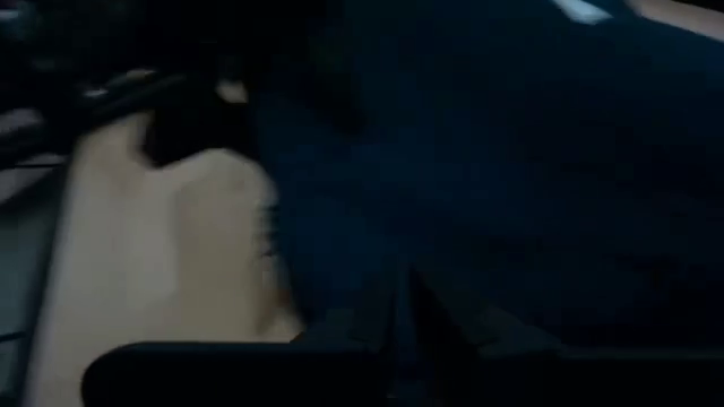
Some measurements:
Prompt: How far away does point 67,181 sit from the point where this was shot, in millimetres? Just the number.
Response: 455

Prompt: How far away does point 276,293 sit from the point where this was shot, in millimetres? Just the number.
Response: 278

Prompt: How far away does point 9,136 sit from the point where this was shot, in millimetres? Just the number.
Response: 511

